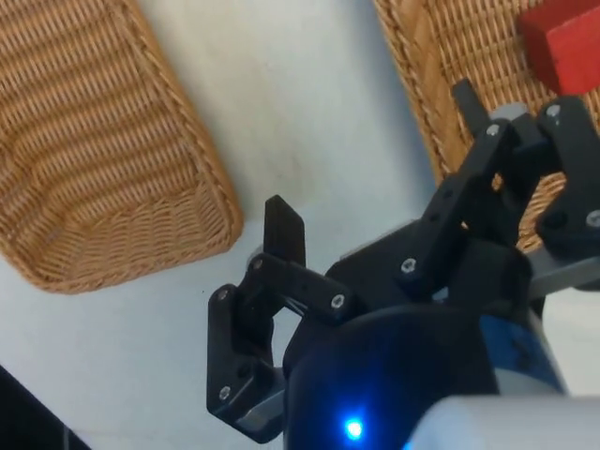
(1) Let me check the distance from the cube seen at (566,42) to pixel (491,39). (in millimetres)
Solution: 65 millimetres
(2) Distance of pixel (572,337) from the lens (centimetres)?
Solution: 58.4 centimetres
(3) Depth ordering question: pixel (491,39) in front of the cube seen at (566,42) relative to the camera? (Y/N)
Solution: N
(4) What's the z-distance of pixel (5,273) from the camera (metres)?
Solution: 0.552 metres
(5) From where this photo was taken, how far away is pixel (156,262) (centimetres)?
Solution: 45.7 centimetres
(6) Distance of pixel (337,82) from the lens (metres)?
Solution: 0.433 metres
